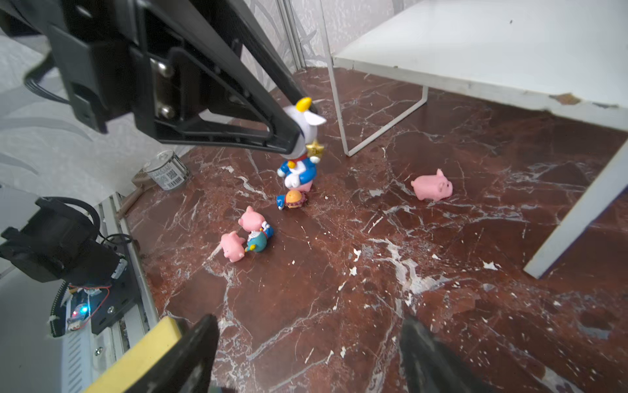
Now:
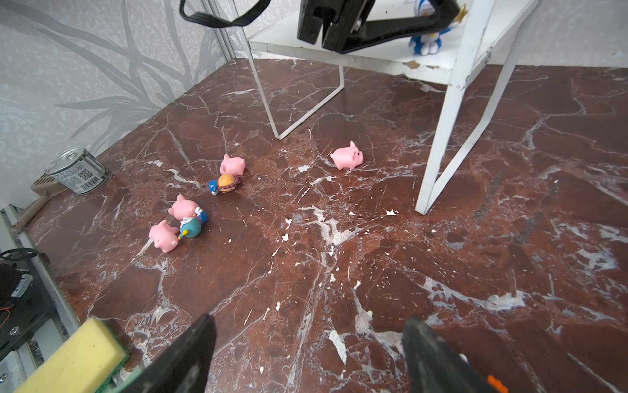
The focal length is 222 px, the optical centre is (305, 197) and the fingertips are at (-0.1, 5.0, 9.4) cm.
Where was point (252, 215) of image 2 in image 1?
[317, 237]
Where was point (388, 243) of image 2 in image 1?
[486, 306]
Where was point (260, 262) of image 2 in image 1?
[324, 294]
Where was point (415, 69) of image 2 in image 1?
[570, 105]
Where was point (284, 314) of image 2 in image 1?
[350, 364]
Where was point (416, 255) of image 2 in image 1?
[530, 333]
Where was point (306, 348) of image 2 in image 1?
out of view
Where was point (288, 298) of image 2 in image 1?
[355, 346]
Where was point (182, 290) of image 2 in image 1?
[245, 306]
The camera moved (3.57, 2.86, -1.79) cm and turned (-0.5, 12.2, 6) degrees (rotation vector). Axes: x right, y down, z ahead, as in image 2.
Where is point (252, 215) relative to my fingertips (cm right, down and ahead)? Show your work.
Match in image 1: (317, 237)
Lens distortion: small
With the camera's turn undone = (317, 237) rotated by (0.5, -12.2, -6) degrees = (274, 236)
Shift in x = 274 − 252 = 22 px
Pixels from centre = 274 − 305 = -31 px
Depth = (focal length × move right − pixels from centre × move ahead) ÷ shift = (222 × 3.57 − (-31) × (-1.79)) ÷ 22 = (792.54 − 55.49) ÷ 22 = 737.05 ÷ 22 = 33.5 cm
Right of the camera ≈ -8.2 cm
Down from the camera ≈ 2.4 cm
Offset = (right, down, depth) − fingertips = (-8.2, 2.4, 33.5) − (-0.1, 5.0, 9.4) = (-8.1, -2.6, 24.1) cm
Would the fingertips close on that exact spot? no
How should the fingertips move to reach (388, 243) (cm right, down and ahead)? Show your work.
Match in image 1: (486, 306)
Lens distortion: small
With the camera's turn undone = (486, 306) rotated by (0.5, -12.2, -6) degrees = (426, 275)
Shift in x = 426 − 388 = 38 px
Pixels from centre = 426 − 305 = 121 px
Depth = (focal length × move right − pixels from centre × move ahead) ÷ shift = (222 × 3.57 − 121 × (-1.79)) ÷ 38 = (792.54 − (-216.59)) ÷ 38 = 1009.13 ÷ 38 = 26.6 cm
Right of the camera ≈ 9.9 cm
Down from the camera ≈ 5.1 cm
Offset = (right, down, depth) − fingertips = (9.9, 5.1, 26.6) − (-0.1, 5.0, 9.4) = (10.0, 0.1, 17.2) cm
Would the fingertips close on that exact spot? no
